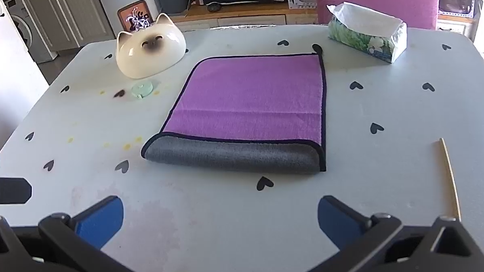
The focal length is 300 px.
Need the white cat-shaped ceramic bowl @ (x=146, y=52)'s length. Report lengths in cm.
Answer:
17.5 cm.
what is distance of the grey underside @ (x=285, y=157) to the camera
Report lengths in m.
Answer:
0.444 m.
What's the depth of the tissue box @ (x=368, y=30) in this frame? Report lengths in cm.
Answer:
56.1 cm.
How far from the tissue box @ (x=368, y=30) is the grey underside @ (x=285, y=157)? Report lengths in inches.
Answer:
13.7 in.
